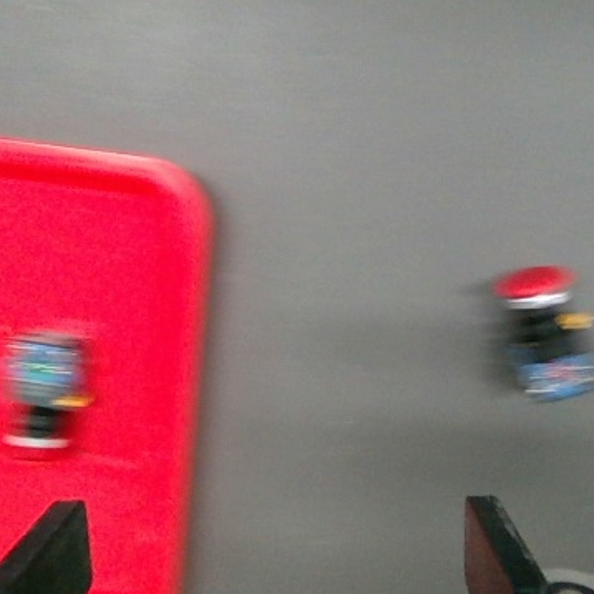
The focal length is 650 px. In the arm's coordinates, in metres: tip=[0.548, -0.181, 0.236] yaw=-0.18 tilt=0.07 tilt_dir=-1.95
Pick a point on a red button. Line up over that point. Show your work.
Red button: pixel (43, 384)
Where the gripper would land: (309, 337)
Error right in the picture ≈ -0.160 m
Error up in the picture ≈ -0.022 m
Picture right, in the arm's axes = (cos(yaw), sin(yaw)) = (cos(-0.18), sin(-0.18)) = (0.984, -0.179)
Picture up, in the arm's axes = (-sin(yaw), cos(yaw)) = (0.179, 0.984)
Move = error right * picture right + error up * picture up = -0.160 * (0.984, -0.179) + (-0.022) * (0.179, 0.984) = (-0.161, 0.007) m
Goal = tip + move = (0.548, -0.181) + (-0.161, 0.007) = (0.387, -0.174) m
Length of the move = sqrt((-0.161)^2 + 0.007^2) = 0.161 m
Already lined up (within 0.02 m)? 0.161 >= 0.02, so no
